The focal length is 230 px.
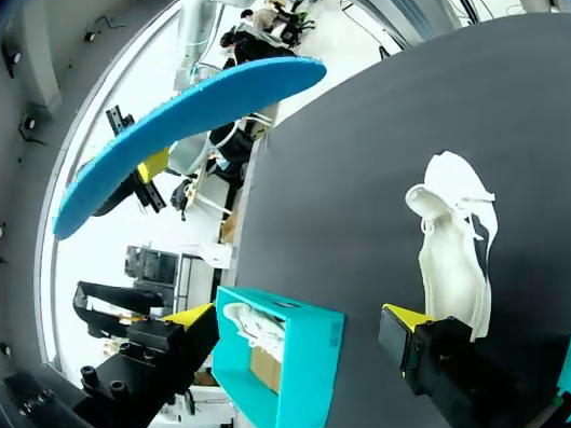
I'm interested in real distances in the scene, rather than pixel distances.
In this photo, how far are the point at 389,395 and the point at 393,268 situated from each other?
23.7 centimetres

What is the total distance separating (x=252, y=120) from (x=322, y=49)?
1609 millimetres

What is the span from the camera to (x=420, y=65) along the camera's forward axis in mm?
384

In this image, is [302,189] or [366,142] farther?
[302,189]

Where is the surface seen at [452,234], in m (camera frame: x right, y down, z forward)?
(0.194, 0.022, 0.213)

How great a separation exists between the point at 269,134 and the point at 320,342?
856mm

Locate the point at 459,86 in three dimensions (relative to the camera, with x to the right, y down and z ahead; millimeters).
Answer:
(336, -259, 299)

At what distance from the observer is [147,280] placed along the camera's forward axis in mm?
2164

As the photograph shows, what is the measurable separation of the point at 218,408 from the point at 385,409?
271.4 centimetres

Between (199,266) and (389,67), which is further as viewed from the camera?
(199,266)

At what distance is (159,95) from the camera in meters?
2.76

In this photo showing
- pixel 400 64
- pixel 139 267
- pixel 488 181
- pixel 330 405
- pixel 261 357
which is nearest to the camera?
pixel 488 181

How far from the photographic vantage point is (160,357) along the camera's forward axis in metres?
0.05

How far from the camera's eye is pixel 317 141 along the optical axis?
0.65 metres

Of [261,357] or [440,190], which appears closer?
[440,190]

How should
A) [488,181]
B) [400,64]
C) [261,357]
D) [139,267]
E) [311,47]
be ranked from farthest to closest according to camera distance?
[311,47]
[139,267]
[261,357]
[400,64]
[488,181]

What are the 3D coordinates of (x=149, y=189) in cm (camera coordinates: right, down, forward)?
(-15.5, -2.9, 22.6)

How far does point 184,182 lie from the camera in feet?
8.96

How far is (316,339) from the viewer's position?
1.193 feet

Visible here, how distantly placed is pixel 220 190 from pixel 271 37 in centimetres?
235.1

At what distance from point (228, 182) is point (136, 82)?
90.18 inches

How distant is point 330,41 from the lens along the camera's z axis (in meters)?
2.46

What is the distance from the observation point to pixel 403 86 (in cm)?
42.1
